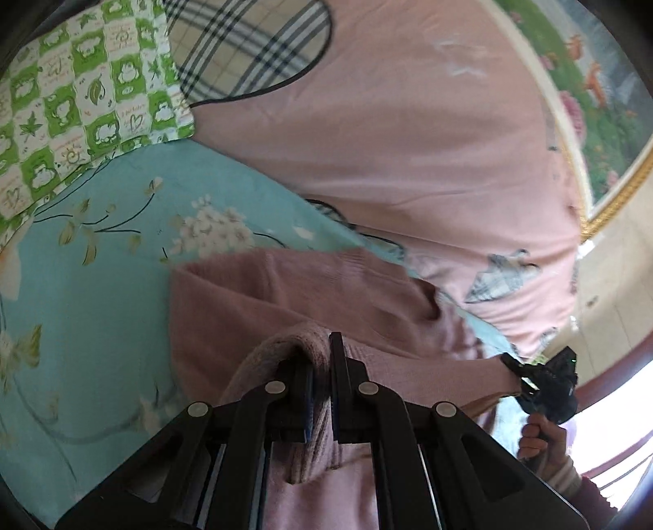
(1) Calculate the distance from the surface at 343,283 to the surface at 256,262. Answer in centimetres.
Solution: 11.2 centimeters.
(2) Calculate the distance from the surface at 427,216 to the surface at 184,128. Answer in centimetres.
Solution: 31.7 centimeters.
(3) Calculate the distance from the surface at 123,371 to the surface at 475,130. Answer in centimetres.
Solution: 39.8 centimeters.
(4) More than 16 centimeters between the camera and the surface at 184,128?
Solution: Yes.
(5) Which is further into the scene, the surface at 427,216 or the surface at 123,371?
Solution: The surface at 427,216.
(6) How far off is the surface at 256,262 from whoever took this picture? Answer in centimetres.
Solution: 22.8 centimeters.
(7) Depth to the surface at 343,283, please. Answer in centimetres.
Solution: 29.6 centimeters.
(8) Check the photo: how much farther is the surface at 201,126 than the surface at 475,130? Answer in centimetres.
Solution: 3.0 centimeters.
